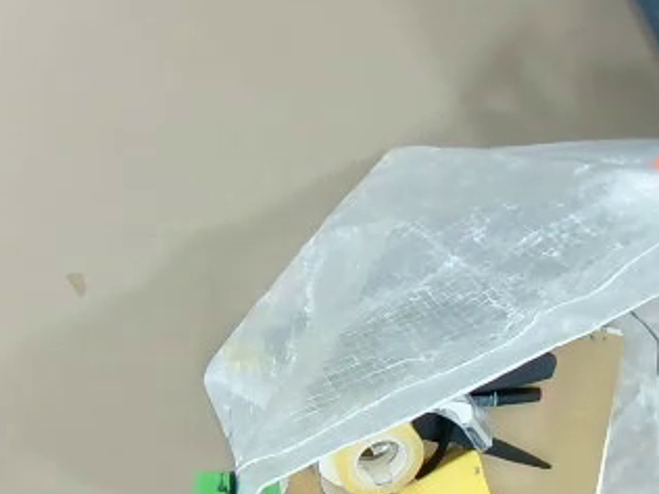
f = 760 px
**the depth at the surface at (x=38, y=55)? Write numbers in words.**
fifteen inches

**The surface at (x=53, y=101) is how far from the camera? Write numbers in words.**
fifteen inches

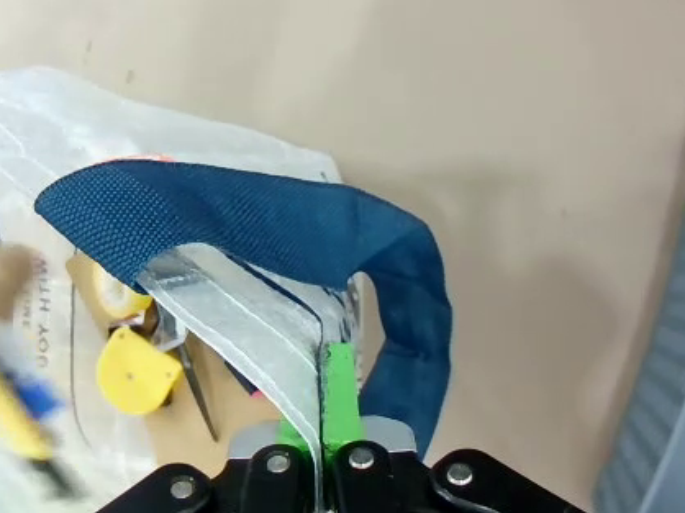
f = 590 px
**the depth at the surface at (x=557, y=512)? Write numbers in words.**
three inches

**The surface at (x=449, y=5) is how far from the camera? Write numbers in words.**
fourteen inches

